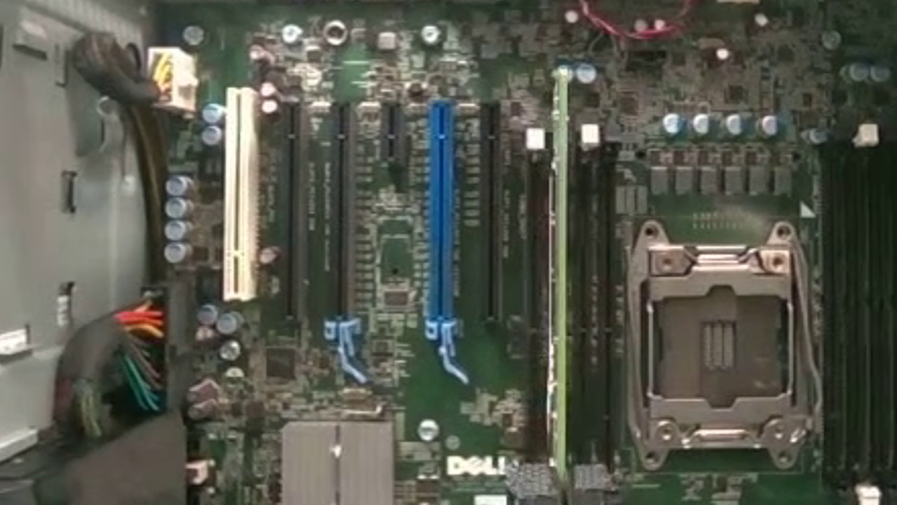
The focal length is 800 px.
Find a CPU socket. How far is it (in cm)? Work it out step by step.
Location: (723, 375)
Edges: (723, 247), (723, 449)
Size in the image = 449 - 247 = 202 px
Real size ≈ 8.3 cm
Distance from the camera = focal length × real size / size in the image = 800 × 8.3 / 202 = 32.9 cm
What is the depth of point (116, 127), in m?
0.305
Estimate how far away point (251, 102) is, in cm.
32.8
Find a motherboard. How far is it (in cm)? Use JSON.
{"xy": [485, 241], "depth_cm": 33.1}
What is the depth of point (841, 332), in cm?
33.6
